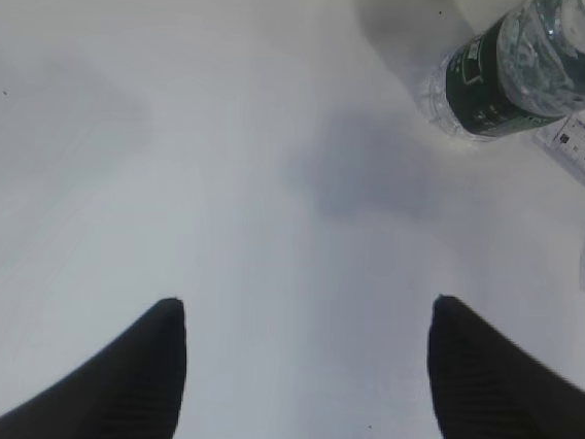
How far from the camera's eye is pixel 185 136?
0.293 m

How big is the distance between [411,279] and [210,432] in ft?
0.481

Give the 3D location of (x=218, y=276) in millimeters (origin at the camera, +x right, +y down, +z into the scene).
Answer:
(-43, 33, 295)

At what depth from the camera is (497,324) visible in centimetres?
32.3

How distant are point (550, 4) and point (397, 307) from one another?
0.183 meters

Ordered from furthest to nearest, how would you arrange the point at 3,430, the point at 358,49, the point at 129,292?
the point at 358,49 → the point at 129,292 → the point at 3,430

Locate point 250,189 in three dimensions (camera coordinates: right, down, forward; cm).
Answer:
(-2.5, -1.8, 29.9)

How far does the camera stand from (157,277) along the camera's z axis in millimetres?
289

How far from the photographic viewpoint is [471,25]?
32.4cm

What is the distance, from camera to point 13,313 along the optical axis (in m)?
0.277

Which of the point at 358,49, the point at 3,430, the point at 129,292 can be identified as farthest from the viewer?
the point at 358,49

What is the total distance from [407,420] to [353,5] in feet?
0.840

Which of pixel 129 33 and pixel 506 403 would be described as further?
pixel 129 33

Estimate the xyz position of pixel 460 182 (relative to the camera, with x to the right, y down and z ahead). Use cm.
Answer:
(10.7, -2.3, 32.0)

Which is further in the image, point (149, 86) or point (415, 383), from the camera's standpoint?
point (415, 383)

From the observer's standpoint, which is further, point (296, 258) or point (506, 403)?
point (296, 258)

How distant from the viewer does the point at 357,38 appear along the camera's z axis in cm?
31.2

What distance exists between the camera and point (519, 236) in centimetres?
32.6

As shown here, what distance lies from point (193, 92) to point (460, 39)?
0.174 metres

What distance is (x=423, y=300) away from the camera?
1.033ft

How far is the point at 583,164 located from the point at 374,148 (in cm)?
13.8

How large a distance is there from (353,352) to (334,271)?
0.164 ft

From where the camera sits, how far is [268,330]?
11.77 inches
